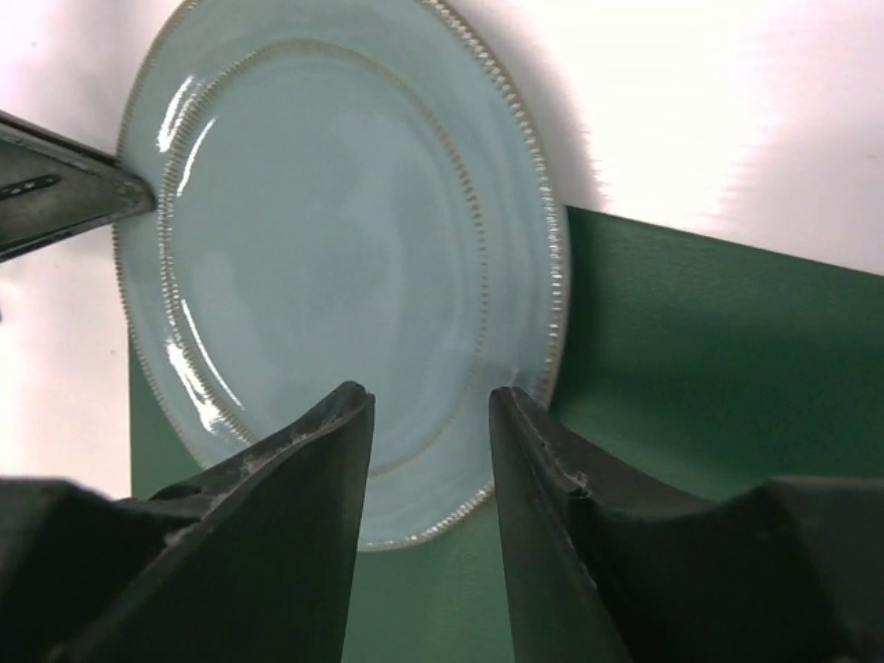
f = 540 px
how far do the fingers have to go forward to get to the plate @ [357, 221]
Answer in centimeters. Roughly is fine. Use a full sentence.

In the gripper's forward direction, the gap from the tips to the plate @ [357, 221] measures 8 cm.

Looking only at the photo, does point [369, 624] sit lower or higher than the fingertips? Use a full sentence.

In the photo, point [369, 624] appears lower than the fingertips.

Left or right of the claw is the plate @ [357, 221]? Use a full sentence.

Relative to the end effector, the plate @ [357, 221] falls on the left.

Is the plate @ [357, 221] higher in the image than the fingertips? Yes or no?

Yes.

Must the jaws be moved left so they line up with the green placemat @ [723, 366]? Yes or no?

no

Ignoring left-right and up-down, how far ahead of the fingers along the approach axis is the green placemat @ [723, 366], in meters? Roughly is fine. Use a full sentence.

Moving straight along its axis, the tool tip reaches the level of the green placemat @ [723, 366] after 0.01 m.

